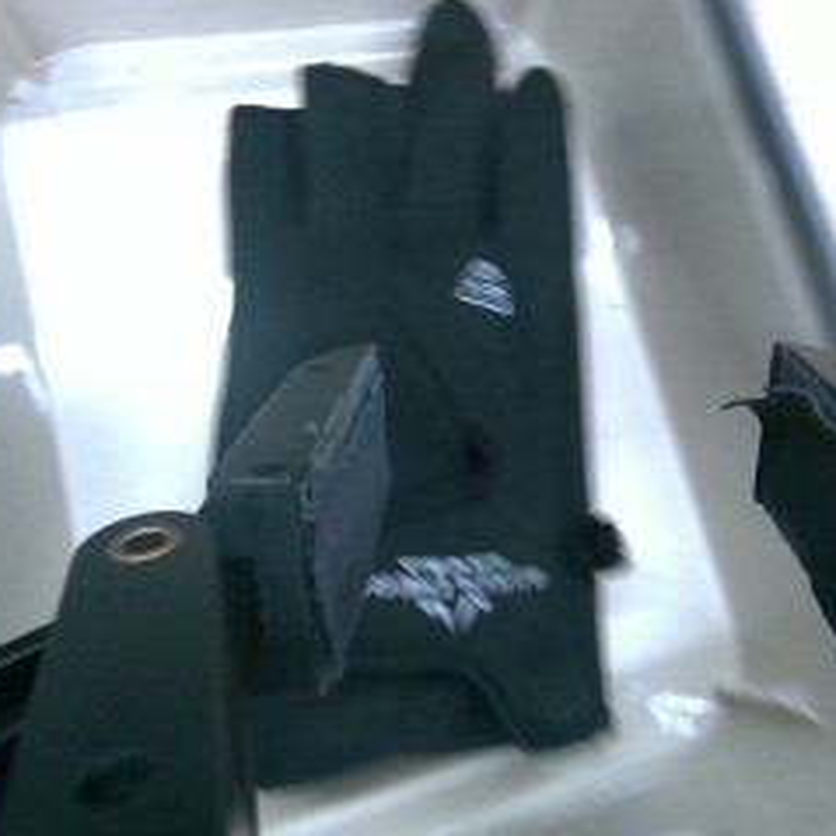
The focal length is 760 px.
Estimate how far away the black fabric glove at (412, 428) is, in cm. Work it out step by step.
Actual size ~ 20.7 cm
Opposite edges: (376, 78), (446, 750)
Size in the image = sqrt((446 - 376)**2 + (750 - 78)**2) = 676 px
Depth = focal length * actual size / size in the image = 760 * 20.7 / 676 = 23.3 cm
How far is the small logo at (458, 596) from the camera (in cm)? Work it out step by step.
Actual size ~ 2.0 cm
Opposite edges: (456, 558), (460, 631)
Size in the image = sqrt((460 - 456)**2 + (631 - 558)**2) = 73 px
Depth = focal length * actual size / size in the image = 760 * 2.0 / 73 = 20.8 cm
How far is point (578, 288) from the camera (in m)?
0.26
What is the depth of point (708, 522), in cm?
24.5
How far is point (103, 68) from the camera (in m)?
0.24
